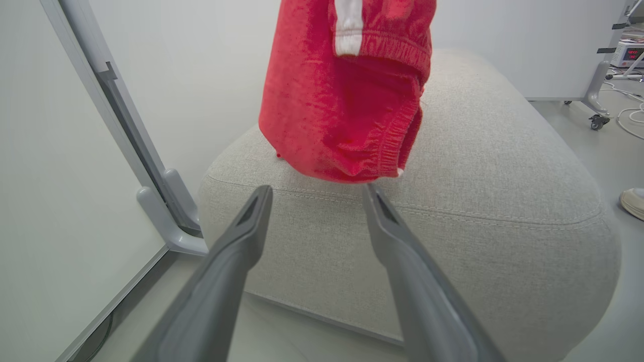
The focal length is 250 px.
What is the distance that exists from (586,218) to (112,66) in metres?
0.766

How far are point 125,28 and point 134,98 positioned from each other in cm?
14.0

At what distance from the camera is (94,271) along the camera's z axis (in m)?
0.465

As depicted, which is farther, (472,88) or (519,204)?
(472,88)

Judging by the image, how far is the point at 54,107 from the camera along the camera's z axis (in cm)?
39.2

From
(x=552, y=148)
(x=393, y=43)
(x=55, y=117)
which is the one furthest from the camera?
(x=55, y=117)

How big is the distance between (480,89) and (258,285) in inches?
20.86

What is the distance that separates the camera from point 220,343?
6.1 centimetres

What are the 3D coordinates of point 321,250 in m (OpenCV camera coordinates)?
(-0.001, 0.097, 0.307)

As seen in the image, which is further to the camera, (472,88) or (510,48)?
(510,48)

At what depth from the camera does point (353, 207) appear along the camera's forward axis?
283 mm

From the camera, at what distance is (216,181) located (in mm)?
376

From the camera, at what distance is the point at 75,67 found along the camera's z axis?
16.31 inches

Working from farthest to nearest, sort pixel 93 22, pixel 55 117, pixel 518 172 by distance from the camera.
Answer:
pixel 93 22
pixel 55 117
pixel 518 172

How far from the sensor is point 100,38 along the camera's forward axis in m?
0.450

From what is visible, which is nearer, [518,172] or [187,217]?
[518,172]

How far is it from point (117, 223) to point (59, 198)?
0.395 feet

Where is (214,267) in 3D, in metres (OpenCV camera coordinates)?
(-0.031, 0.027, 0.069)

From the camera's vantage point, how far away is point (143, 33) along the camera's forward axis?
1.713ft

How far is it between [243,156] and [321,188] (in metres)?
0.157

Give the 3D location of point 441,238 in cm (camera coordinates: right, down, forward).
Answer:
(12.2, 6.7, 25.0)

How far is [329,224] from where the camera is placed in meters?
0.293

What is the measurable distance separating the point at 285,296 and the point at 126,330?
422mm
